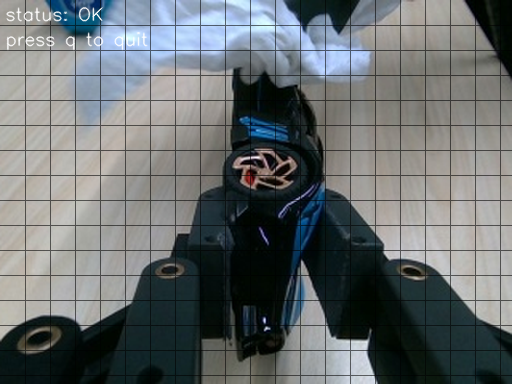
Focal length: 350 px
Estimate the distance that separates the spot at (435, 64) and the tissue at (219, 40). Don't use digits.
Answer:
two hundred forty millimetres
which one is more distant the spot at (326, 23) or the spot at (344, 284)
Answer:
the spot at (326, 23)
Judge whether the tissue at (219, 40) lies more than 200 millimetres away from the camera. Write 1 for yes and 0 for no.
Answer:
0
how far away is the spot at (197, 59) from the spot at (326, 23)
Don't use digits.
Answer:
forty-one millimetres
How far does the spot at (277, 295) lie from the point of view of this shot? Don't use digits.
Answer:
eighty-one millimetres
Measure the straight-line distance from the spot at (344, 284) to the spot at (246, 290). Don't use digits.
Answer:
twenty-two millimetres
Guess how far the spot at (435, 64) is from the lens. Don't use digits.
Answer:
two hundred seventy-three millimetres
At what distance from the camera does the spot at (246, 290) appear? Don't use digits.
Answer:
eighty-one millimetres
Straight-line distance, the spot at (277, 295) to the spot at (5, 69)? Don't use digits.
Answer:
two hundred ninety-seven millimetres
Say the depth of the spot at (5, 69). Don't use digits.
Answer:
two hundred sixty-two millimetres
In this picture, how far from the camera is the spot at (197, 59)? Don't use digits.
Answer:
ninety-three millimetres
